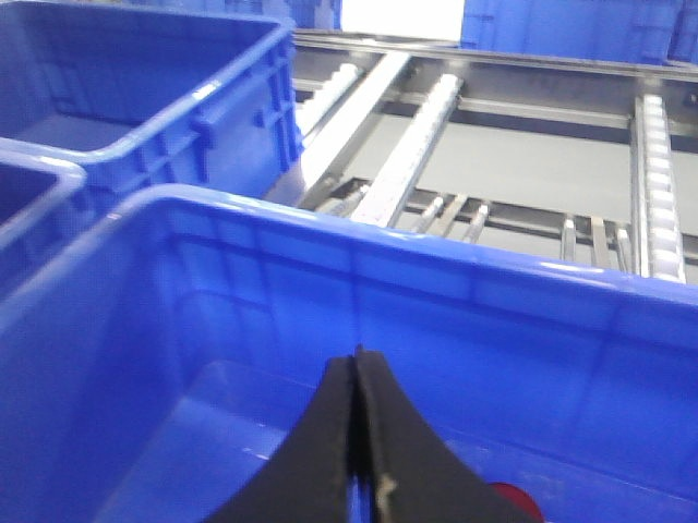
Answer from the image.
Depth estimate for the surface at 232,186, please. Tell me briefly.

Roughly 0.532 m.

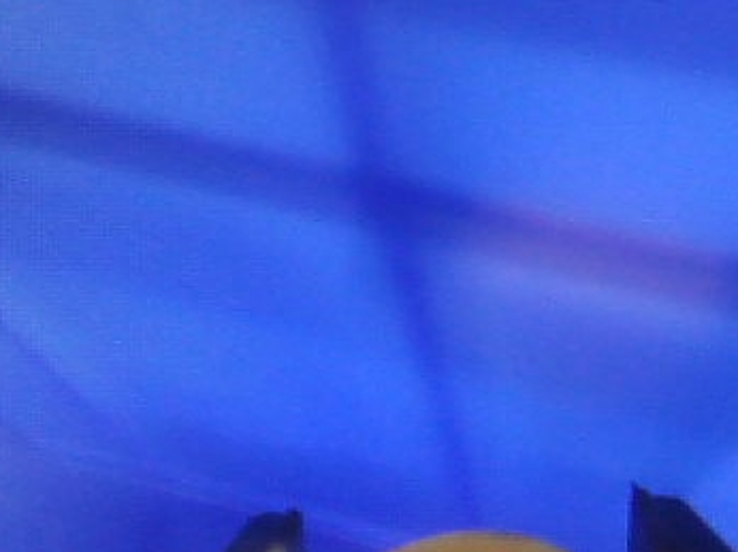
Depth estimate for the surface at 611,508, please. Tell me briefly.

Roughly 0.129 m.

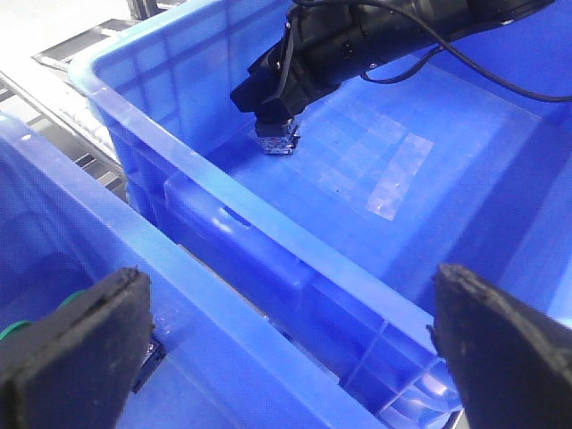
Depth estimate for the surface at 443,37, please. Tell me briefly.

Roughly 0.298 m.

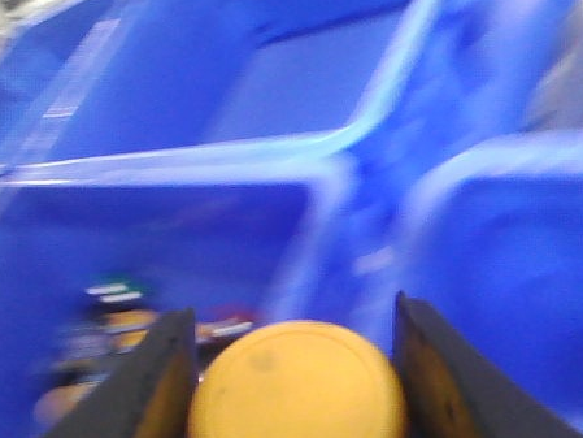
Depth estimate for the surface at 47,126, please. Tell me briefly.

Roughly 0.628 m.

